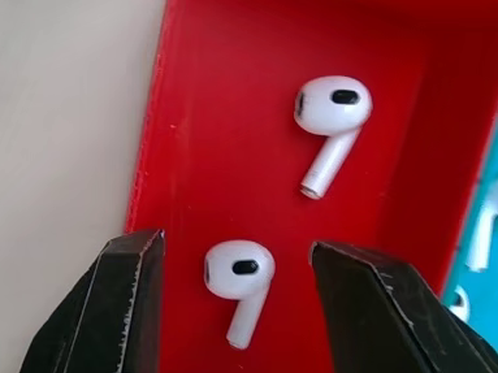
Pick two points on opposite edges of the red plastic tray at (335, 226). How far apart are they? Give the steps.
True size ≈ 7.8 cm
Edges: (138, 165), (450, 262)
Size in pixels = √((450 − 138)² + (262 − 165)²) = 327 px
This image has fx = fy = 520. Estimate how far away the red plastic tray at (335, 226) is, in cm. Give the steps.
Distance = focal length × true size ÷ size in pixels = 520 × 7.8 ÷ 327 = 12.4 cm
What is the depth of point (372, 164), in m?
0.14
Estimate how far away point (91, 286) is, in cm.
7.5
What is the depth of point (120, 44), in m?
0.13
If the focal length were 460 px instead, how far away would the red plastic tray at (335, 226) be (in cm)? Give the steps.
Distance = focal length × true size ÷ size in pixels = 460 × 7.8 ÷ 327 = 11.0 cm
